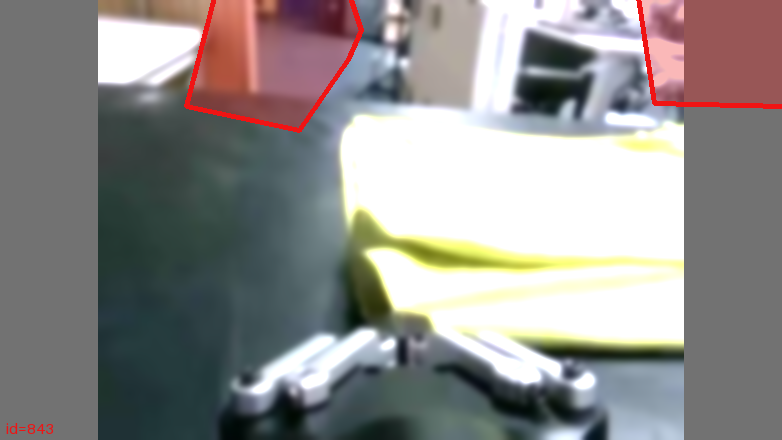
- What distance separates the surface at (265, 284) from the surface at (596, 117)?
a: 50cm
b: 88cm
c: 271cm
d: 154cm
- d
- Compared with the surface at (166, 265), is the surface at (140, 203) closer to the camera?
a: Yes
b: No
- b
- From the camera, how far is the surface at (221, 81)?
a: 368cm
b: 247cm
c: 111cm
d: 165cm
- c
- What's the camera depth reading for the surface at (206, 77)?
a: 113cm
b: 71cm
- a
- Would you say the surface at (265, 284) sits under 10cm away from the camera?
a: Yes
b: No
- b
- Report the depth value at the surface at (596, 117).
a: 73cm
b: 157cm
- b
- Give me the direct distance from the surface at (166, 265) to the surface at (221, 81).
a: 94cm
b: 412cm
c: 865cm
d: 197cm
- a
